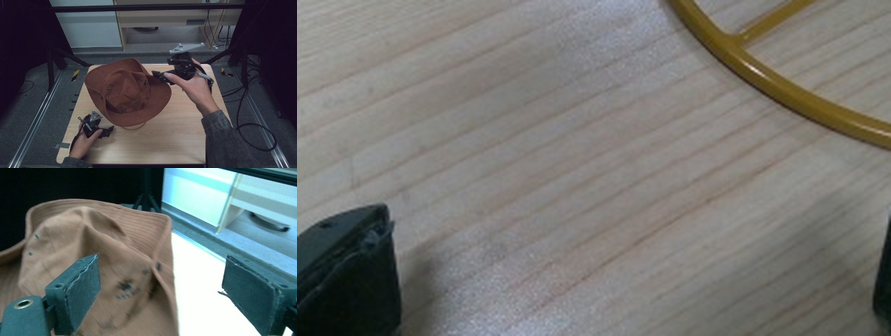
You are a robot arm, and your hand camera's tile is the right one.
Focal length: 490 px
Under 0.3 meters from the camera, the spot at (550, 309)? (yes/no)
yes
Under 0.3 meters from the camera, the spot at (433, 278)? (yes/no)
yes
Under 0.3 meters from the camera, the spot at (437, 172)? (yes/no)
yes
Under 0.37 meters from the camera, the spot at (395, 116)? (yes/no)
yes
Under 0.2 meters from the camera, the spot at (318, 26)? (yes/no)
yes
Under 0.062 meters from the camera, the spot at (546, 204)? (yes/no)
no
